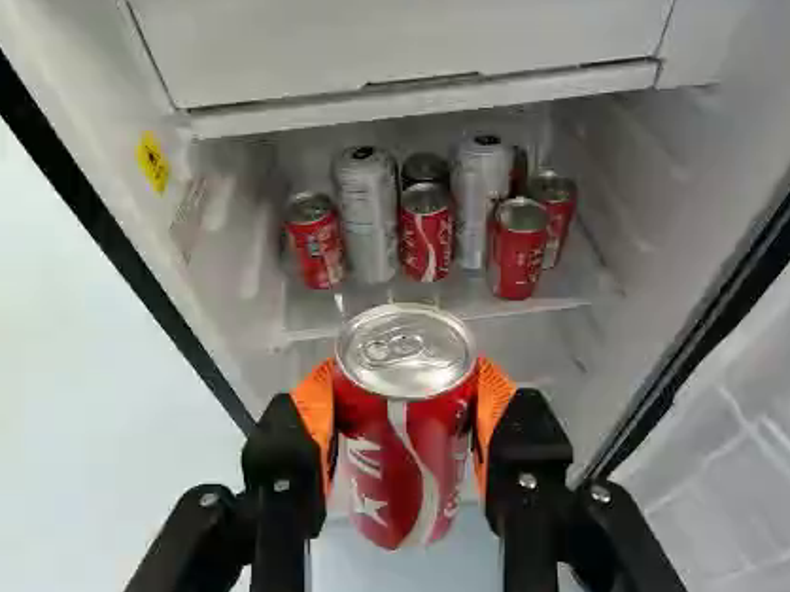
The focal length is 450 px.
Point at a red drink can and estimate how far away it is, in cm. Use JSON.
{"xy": [428, 216], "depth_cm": 45.0}
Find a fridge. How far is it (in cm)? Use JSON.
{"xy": [730, 31], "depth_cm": 29.8}
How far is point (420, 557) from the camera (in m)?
0.703
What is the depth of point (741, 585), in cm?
33.1
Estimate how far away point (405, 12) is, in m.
0.262
